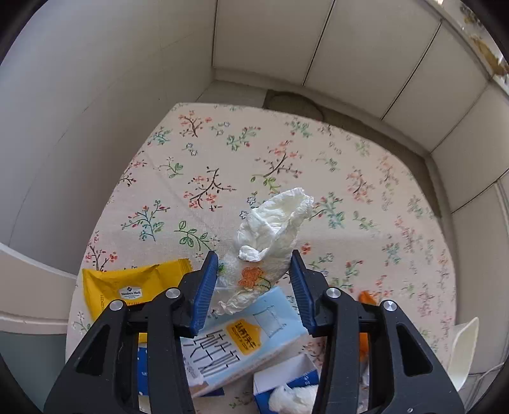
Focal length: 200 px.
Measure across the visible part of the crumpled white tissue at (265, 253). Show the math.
Actual size ≈ 3.7 cm
Opposite edges: (234, 237), (288, 266)
Size in the image = √((288 − 234)² + (266 − 237)²) = 61 px
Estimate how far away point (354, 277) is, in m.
0.193
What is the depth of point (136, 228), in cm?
17.8
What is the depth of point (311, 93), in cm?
72.8
